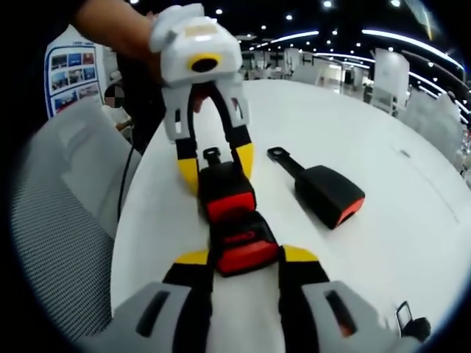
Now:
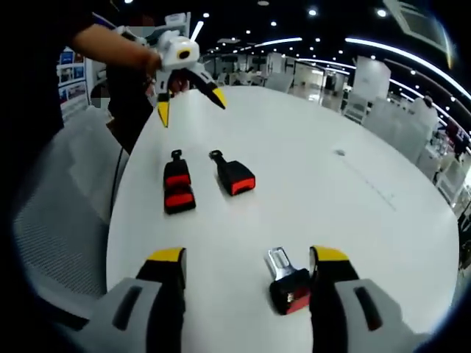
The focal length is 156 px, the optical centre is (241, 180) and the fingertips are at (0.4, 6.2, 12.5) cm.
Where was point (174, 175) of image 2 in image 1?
[226, 194]
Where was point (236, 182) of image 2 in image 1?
[346, 208]
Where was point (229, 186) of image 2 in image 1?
[331, 213]
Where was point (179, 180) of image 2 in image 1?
[238, 203]
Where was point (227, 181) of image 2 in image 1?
[326, 204]
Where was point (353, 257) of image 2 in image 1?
out of view
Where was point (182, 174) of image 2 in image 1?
[242, 192]
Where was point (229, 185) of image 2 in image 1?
[335, 213]
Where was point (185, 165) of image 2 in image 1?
[241, 175]
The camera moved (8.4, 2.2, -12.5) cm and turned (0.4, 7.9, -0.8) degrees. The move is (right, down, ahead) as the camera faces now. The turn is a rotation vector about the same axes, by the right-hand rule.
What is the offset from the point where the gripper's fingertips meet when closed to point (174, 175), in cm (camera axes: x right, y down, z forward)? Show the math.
In image 1: (226, 194)
Lens distortion: too large to triangulate
Depth by eye ≈ 25.4 cm
Right of the camera ≈ -11.7 cm
Down from the camera ≈ -0.9 cm
Offset = (right, down, depth) - fingertips = (-11.7, -0.9, 25.4) - (0.4, 6.2, 12.5) = (-12.1, -7.1, 12.9) cm
Would closing now pinch that exact spot? no
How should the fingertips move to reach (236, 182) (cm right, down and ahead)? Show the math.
In image 1: (346, 208)
Lens distortion: too large to triangulate
Depth by eye ≈ 25.1 cm
Right of the camera = (x - centre x) · depth / focal length = (236 - 241) · 25.1 / 156 = -0.8 cm
Down from the camera = (y - centre y) · depth / focal length = (182 - 180) · 25.1 / 156 = 0.3 cm
Offset = (right, down, depth) - fingertips = (-0.8, 0.3, 25.1) - (0.4, 6.2, 12.5) = (-1.2, -5.9, 12.6) cm
Would closing now pinch that exact spot? no
